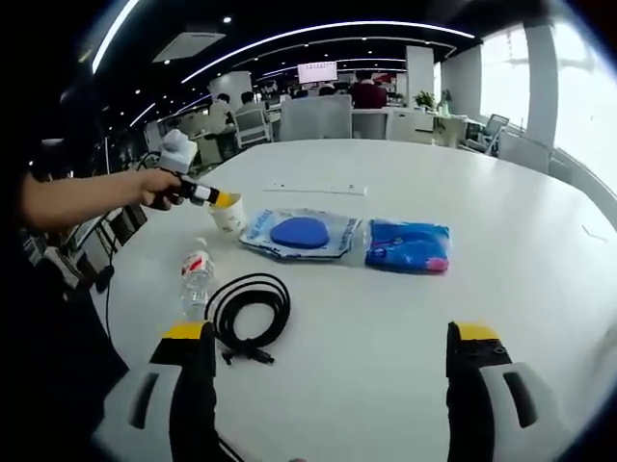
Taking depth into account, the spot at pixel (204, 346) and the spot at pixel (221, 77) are 635.0 cm apart.
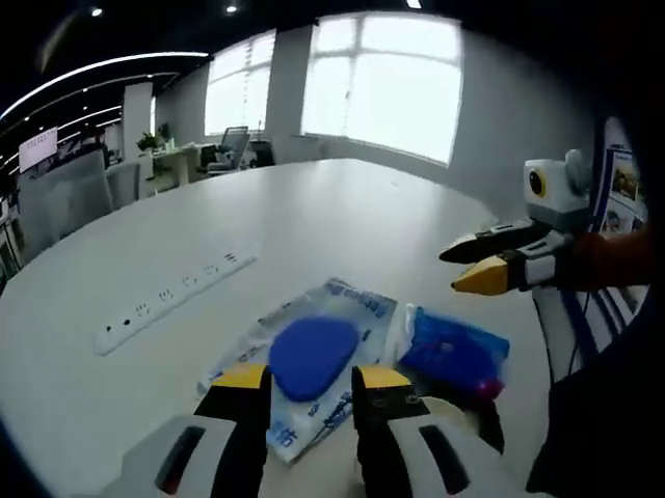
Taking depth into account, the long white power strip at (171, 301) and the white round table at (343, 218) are 38.5 cm apart.
